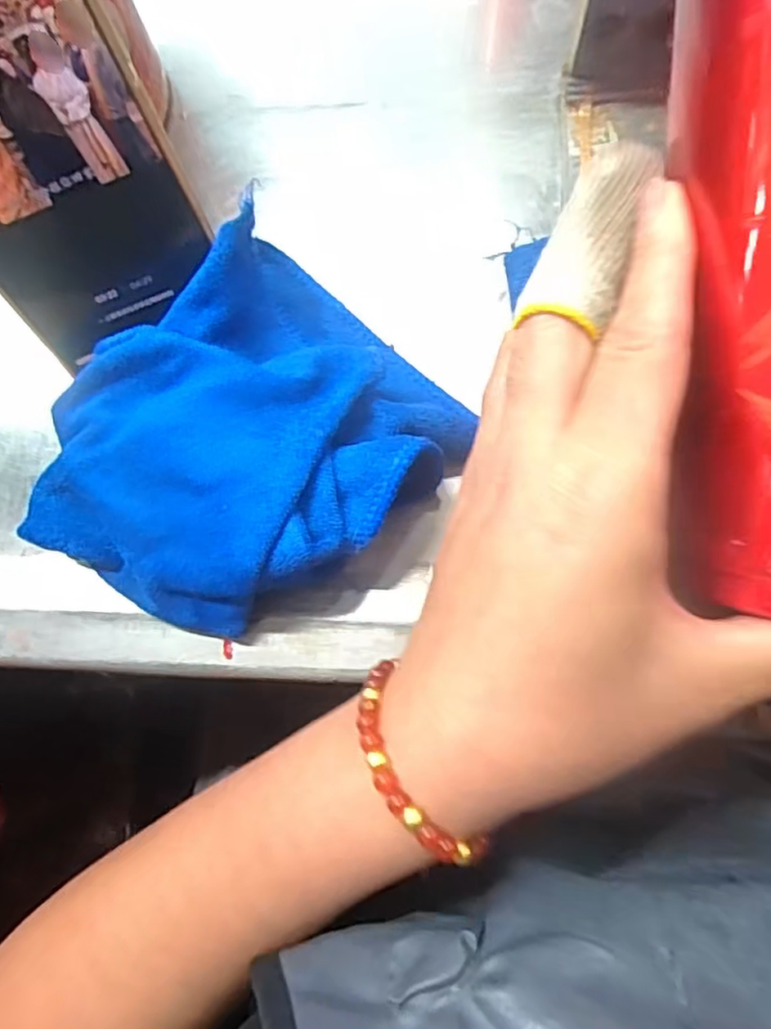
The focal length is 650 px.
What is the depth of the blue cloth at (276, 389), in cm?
23.9
